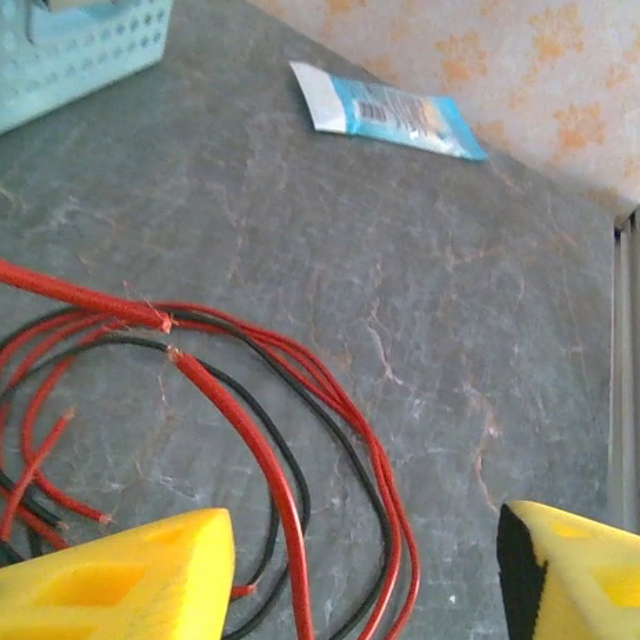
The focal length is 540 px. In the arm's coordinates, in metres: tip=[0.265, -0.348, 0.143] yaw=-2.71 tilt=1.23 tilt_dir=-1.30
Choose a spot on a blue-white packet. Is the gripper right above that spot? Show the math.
Blue-white packet: at (344, 104)
Where the gripper would land: below the picture
Offset right in the picture ≈ 0.026 m
Offset up in the picture ≈ 0.391 m
Picture right, in the arm's axes = (cos(yaw), sin(yaw)) = (cos(-2.71), sin(-2.71)) = (-0.908, -0.418)
Picture up, in the arm's axes = (-sin(yaw), cos(yaw)) = (0.418, -0.908)
Move = offset right × picture right + offset up × picture up = 0.026 × (-0.908, -0.418) + 0.391 × (0.418, -0.908) = (0.140, -0.366) m
Goal = tip + move = (0.265, -0.348) + (0.140, -0.366) = (0.405, -0.714) m
Distance to move = √(0.140² + (-0.366)²) = 0.392 m
Lined up (within 0.02 m)? 0.392 ≥ 0.02, so no
